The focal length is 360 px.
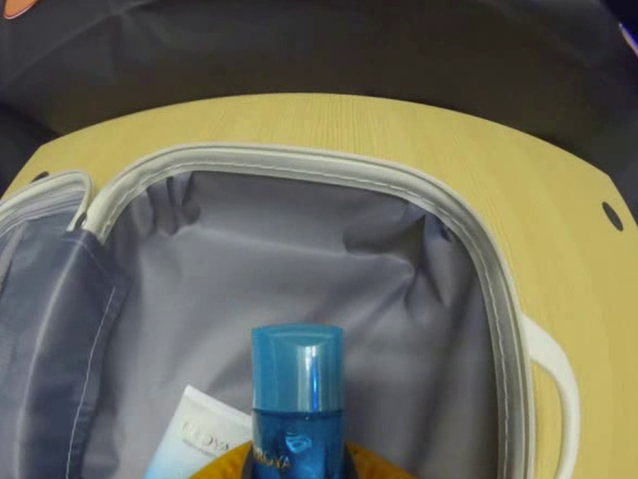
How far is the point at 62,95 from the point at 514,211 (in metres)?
0.565

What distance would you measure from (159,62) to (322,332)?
44.8 cm

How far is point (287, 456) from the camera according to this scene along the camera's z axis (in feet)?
0.318

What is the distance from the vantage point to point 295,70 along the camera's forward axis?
0.458m

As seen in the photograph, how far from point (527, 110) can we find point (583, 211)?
9.92 inches

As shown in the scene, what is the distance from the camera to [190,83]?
0.431 metres

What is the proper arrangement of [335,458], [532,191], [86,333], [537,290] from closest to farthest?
[335,458], [86,333], [537,290], [532,191]

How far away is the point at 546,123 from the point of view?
1.557 feet

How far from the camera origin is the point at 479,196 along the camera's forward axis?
315 mm

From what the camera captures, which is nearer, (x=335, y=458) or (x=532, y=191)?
(x=335, y=458)

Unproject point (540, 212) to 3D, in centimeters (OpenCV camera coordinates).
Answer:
(21.7, -4.3, 30.7)

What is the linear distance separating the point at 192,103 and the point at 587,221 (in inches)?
19.91

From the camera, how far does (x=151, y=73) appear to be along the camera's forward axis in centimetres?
39.1

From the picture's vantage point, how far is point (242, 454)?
113 mm

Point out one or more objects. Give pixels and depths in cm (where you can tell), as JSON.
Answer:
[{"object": "white handle", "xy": [572, 428]}, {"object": "wooden table", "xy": [578, 253], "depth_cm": 27.6}, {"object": "clear blue bottle", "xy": [297, 437]}, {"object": "small suitcase", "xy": [308, 253]}]

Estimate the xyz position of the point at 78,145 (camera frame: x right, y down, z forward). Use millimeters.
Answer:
(-318, -170, 400)

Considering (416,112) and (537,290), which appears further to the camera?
(416,112)

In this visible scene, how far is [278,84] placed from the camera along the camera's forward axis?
467 millimetres
